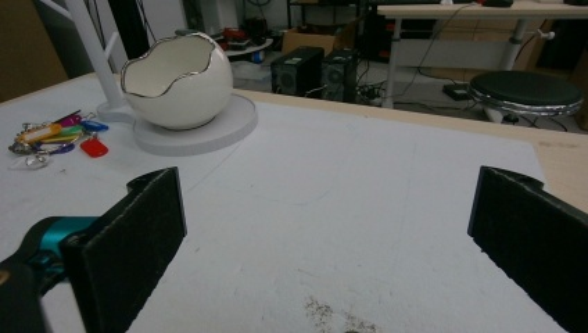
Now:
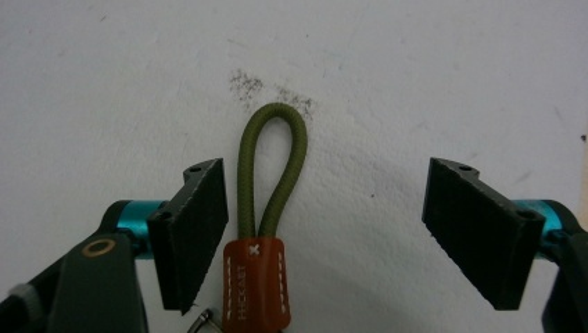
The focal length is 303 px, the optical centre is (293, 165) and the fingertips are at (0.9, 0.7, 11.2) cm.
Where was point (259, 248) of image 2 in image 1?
out of view
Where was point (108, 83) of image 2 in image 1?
[203, 309]
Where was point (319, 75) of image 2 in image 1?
[376, 301]
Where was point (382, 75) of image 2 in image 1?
[426, 300]
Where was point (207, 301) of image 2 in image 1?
out of view
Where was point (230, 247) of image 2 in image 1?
out of view
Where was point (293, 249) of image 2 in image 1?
out of view
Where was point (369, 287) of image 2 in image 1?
out of view
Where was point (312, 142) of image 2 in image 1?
out of view
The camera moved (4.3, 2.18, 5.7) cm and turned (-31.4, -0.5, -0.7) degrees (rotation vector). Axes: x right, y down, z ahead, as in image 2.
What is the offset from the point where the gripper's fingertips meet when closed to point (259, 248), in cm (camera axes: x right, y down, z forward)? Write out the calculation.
Match in image 1: out of view, so can't triangulate
Estimated depth ≈ 11.6 cm
Right of the camera = (x - centre x) · depth / focal length = (259 - 293) · 11.6 / 303 = -1.3 cm
Down from the camera = (y - centre y) · depth / focal length = (248 - 165) · 11.6 / 303 = 3.2 cm
From the fingertips = (right, down, depth) - fingertips = (-1.3, 3.2, 11.6) - (0.9, 0.7, 11.2) = (-2.2, 2.5, 0.4) cm
Between the fingers? no
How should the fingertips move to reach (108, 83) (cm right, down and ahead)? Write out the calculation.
Match in image 1: (203, 309)
Lens distortion: small
With the camera's turn undone = (203, 309) rotated by (31.4, 0.5, 0.7) degrees = (213, 132)
Parallax in x = 213 - 108 = 105 px
Pixels from centre = 213 - 293 = -80 px
Depth = (focal length · move right - pixels from centre · move ahead) / parallax = (303 · 4.3 - (-80) · 5.7) / 105 = (1302.9 - (-456)) / 105 = 1758.9 / 105 = 16.8 cm
Right of the camera ≈ -10.4 cm
Down from the camera ≈ -4.6 cm
From the fingertips = (right, down, depth) - fingertips = (-10.4, -4.6, 16.8) - (0.9, 0.7, 11.2) = (-11.3, -5.3, 5.6) cm
Between the fingers? no
